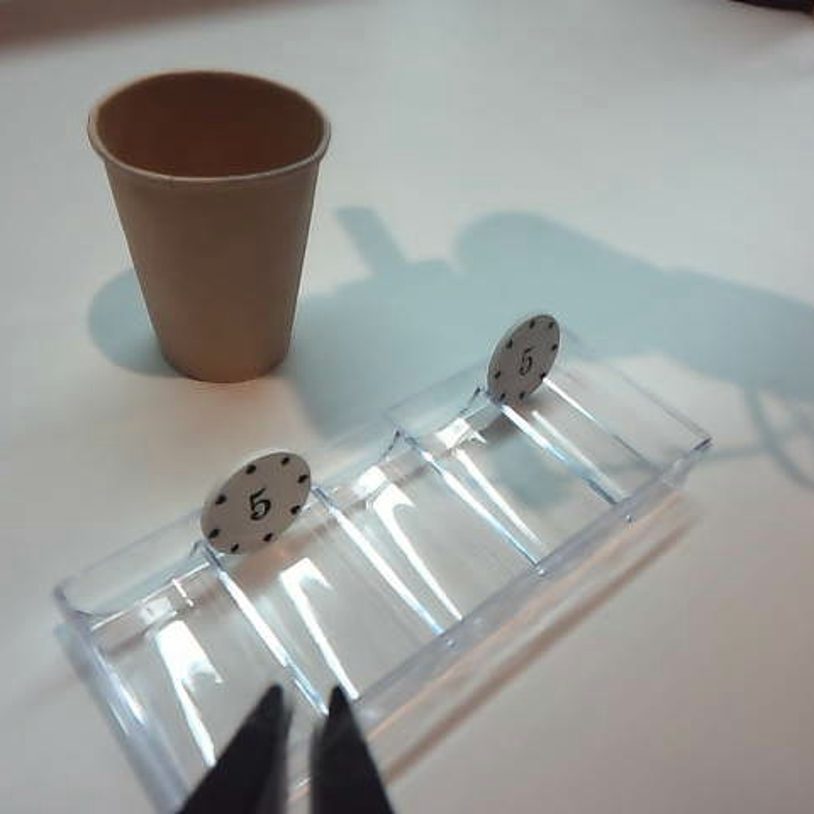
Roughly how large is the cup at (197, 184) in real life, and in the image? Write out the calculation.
Actual size ≈ 10.4 cm
Opposite edges: (164, 356), (219, 72)
Apparent size = √((219 − 164)² + (356 − 72)²) = 289 px
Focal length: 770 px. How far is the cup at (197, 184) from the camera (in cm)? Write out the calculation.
Depth = focal length × actual size / apparent size = 770 × 10.4 / 289 = 27.7 cm
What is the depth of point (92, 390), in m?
0.29
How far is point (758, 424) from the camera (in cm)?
31.4
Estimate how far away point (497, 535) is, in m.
0.26
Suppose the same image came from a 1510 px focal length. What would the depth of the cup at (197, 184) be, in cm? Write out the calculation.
Depth = focal length × actual size / apparent size = 1510 × 10.4 / 289 = 54.3 cm
